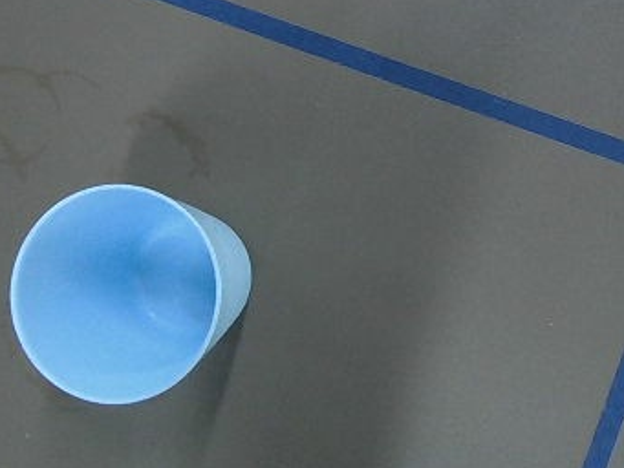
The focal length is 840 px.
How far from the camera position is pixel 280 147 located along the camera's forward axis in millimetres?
383

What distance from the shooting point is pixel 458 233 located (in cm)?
37.0

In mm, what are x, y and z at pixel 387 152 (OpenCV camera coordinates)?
(33, -36, 374)

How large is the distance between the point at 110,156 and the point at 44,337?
0.100 metres

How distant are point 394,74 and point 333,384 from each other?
141 mm

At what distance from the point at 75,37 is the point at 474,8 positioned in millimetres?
182

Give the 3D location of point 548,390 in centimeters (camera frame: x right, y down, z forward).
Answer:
(10.3, 6.9, 36.5)

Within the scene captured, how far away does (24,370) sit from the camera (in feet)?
1.334

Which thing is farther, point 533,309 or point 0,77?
point 0,77

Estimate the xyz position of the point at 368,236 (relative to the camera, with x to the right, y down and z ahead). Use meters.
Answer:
(0.025, 0.001, 0.377)

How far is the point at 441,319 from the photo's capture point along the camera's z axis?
1.220 feet

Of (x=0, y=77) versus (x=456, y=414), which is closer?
(x=456, y=414)

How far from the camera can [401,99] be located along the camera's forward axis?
1.222ft

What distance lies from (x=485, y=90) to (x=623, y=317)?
11.7 centimetres

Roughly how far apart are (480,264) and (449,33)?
0.104 m

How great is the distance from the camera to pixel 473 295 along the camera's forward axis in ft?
1.211

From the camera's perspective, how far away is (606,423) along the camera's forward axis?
361mm

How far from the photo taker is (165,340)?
0.387m

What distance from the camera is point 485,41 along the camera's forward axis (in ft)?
1.197

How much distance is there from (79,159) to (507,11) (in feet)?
0.673
